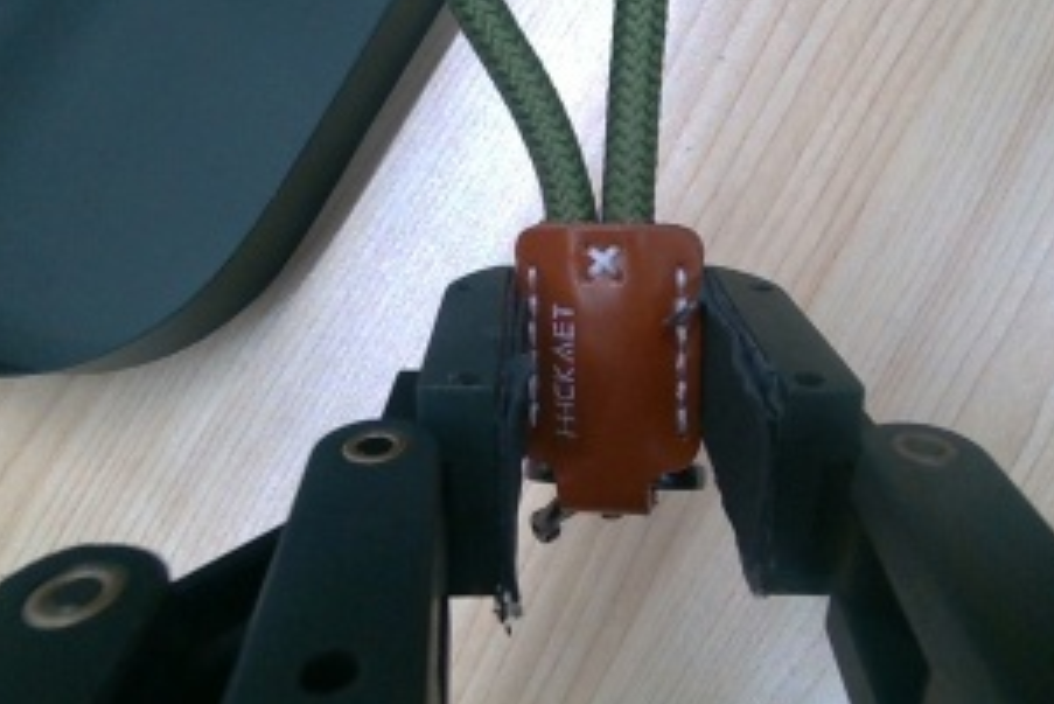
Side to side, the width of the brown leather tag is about 2.1 centimeters.
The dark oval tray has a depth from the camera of 21.3 centimeters.
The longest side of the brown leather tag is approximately 3.7 centimeters.
